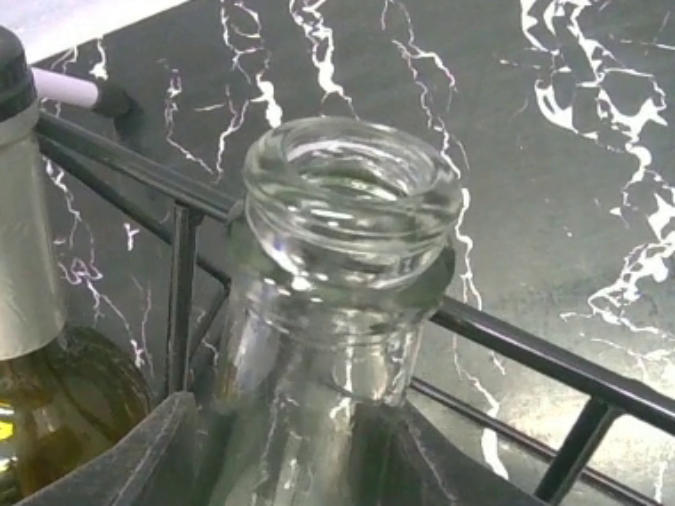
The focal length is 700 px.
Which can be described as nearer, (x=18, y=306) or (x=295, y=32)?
(x=18, y=306)

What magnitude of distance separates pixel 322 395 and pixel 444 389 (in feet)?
0.68

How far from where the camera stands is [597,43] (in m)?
0.35

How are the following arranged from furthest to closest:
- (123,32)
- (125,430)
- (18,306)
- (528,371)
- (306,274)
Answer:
(123,32) > (528,371) > (125,430) > (18,306) > (306,274)

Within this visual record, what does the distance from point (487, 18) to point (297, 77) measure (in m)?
0.10

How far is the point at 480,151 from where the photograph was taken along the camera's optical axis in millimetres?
345

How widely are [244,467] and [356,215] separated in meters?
0.05

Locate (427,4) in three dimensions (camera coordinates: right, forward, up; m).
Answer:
(0.046, 0.376, 0.127)

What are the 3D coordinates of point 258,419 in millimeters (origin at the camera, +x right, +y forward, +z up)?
(-14, 118, -29)

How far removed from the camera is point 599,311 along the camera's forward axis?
0.31 meters

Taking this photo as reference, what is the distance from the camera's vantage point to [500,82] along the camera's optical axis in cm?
35.3

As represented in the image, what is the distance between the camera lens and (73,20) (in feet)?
1.37

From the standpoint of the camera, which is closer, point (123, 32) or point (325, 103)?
point (325, 103)

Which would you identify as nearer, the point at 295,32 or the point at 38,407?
the point at 38,407

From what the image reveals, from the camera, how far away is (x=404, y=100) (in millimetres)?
363

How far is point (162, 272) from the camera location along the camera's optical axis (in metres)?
0.37

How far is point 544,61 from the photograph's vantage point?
0.35 meters

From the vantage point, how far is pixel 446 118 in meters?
0.35

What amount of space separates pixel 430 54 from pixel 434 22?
0.71 inches

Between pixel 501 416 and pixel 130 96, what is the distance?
0.27 metres

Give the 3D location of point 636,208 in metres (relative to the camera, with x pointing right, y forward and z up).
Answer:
(0.133, 0.320, 0.019)

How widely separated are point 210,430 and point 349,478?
2.6cm

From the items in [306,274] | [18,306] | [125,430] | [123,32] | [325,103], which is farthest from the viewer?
[123,32]
